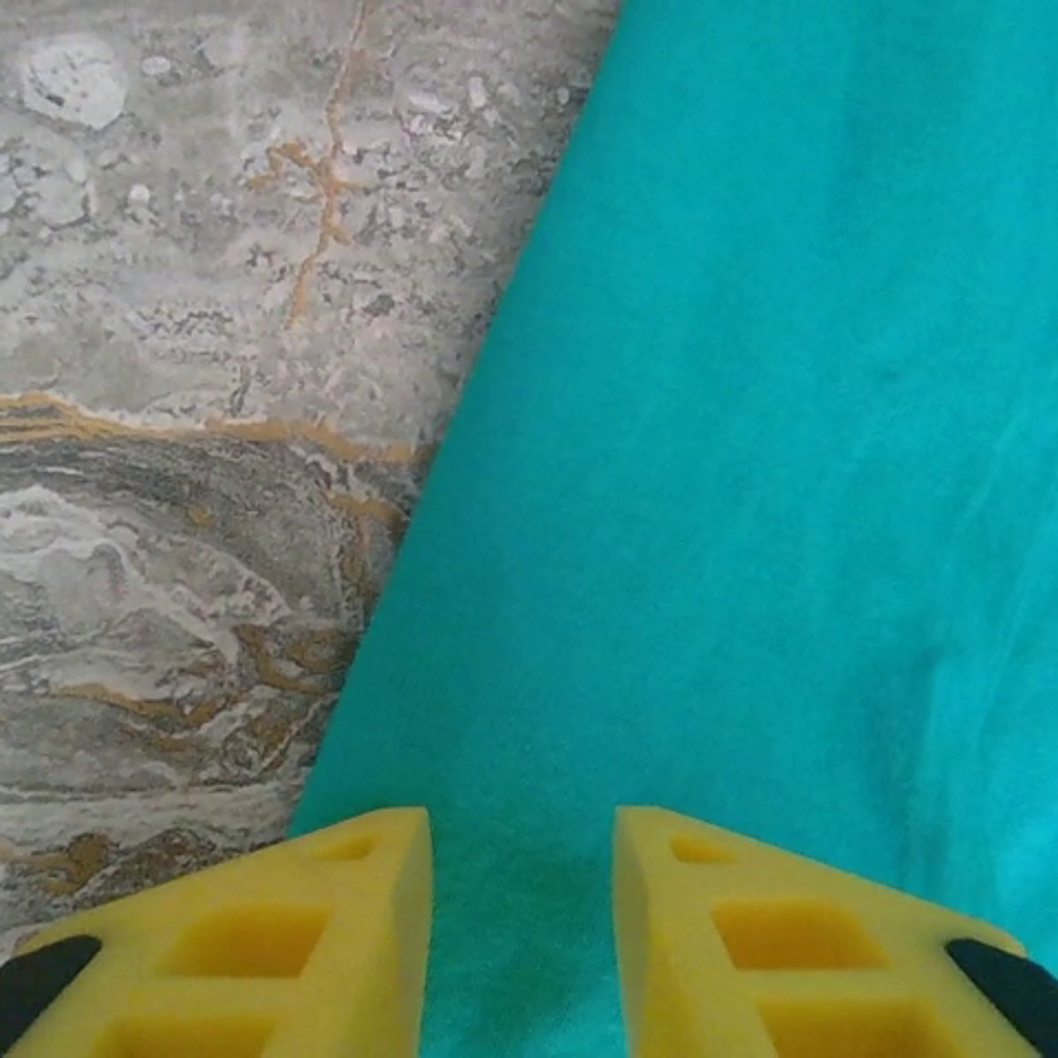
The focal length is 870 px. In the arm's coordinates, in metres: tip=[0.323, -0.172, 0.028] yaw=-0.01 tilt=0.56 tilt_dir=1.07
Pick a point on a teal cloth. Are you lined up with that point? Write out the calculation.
Teal cloth: at (803, 549)
Going straight down, the gripper lands at: (498, 829)
Offset right in the picture ≈ 0.040 m
Offset up in the picture ≈ 0.033 m
Picture right, in the arm's axes = (cos(yaw), sin(yaw)) = (cos(-0.01), sin(-0.01)) = (1.000, -0.010)
Picture up, in the arm's axes = (-sin(yaw), cos(yaw)) = (0.010, 1.000)
Move = offset right × picture right + offset up × picture up = 0.040 × (1.000, -0.010) + 0.033 × (0.010, 1.000) = (0.040, 0.033) m
New position = tip + move = (0.323, -0.172) + (0.040, 0.033) = (0.363, -0.139) m
Distance to move = √(0.040² + 0.033²) = 0.052 m
Lined up (within 0.02 m)? 0.052 ≥ 0.02, so no
